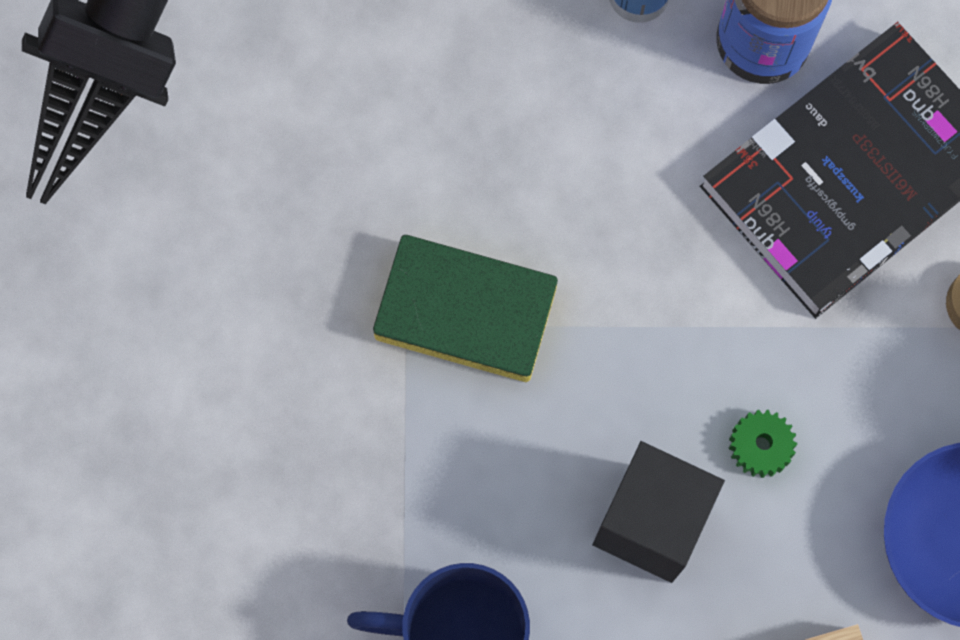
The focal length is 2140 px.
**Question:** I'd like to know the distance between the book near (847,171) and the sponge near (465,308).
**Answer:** 0.28 m

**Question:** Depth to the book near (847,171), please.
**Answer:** 1.45 m

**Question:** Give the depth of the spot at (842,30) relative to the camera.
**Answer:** 1.50 m

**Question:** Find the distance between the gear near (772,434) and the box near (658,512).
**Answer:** 0.13 m

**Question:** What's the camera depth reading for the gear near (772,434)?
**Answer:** 1.42 m

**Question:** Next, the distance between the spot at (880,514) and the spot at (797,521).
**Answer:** 0.06 m

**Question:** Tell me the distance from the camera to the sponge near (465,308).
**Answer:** 1.43 m

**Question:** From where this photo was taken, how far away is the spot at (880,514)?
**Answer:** 1.42 m

